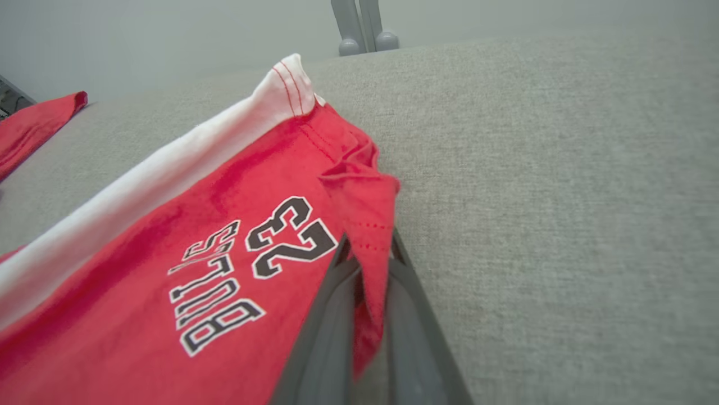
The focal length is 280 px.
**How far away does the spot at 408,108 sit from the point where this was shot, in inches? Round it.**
7

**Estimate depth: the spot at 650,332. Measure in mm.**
84

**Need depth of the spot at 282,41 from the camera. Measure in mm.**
518

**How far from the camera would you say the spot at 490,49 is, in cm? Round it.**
19

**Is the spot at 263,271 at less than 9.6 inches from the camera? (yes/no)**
Yes

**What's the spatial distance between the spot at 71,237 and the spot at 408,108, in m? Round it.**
0.18

